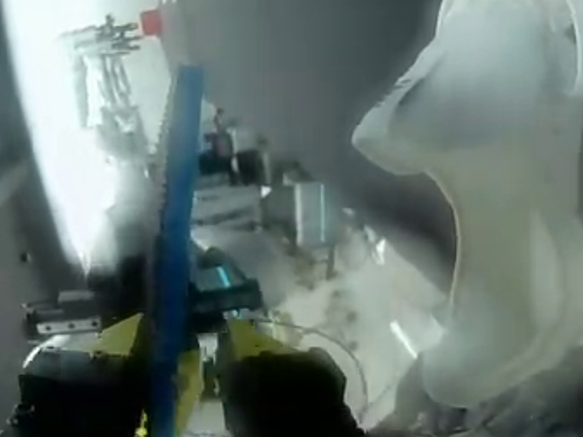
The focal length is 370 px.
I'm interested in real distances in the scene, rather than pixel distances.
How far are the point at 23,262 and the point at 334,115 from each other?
467.3 centimetres

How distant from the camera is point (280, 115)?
64.5 centimetres

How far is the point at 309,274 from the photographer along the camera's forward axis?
305.6 cm

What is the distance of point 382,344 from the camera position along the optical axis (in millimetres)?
1924

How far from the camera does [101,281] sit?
7.57 inches

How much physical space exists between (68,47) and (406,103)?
172.1 centimetres

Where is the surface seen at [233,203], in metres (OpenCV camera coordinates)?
(-0.368, -0.093, 2.297)

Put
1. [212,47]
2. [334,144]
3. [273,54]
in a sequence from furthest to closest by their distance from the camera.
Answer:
1. [212,47]
2. [273,54]
3. [334,144]

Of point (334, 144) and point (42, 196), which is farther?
point (42, 196)

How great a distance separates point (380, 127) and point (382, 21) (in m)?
0.25

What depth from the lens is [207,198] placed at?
224.5 cm

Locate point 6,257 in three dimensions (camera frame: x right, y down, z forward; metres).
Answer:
(-3.163, 0.532, 3.215)

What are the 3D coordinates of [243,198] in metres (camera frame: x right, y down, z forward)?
(-0.303, -0.127, 2.309)

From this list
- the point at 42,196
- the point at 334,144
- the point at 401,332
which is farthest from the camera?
the point at 42,196

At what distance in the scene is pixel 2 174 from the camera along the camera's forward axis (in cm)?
347.3

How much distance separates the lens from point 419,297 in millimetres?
1536

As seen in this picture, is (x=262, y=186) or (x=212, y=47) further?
(x=262, y=186)

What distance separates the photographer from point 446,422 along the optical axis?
97.4cm

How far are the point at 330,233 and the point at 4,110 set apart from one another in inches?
166.83

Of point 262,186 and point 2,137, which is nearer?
point 262,186

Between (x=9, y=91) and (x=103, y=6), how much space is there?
5.403 ft

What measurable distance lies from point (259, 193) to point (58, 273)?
3.90 metres

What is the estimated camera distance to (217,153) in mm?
3590
